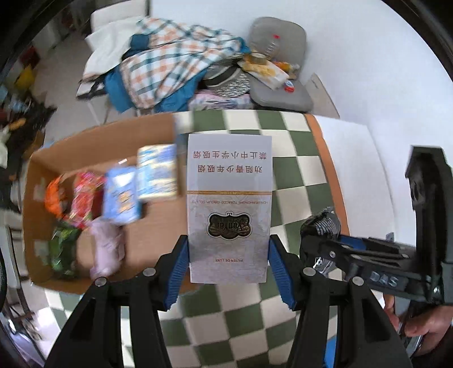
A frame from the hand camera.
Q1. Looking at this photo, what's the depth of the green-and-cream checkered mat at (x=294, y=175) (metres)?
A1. Approx. 0.392 metres

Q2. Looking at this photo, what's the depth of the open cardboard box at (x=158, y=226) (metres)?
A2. Approx. 0.299 metres

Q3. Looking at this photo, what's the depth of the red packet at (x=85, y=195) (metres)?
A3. Approx. 0.252 metres

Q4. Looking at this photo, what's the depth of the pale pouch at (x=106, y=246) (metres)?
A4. Approx. 0.235 metres

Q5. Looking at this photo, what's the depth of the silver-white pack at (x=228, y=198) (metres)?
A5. Approx. 0.122 metres

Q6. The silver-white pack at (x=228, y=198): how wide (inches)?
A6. Approx. 2.5 inches

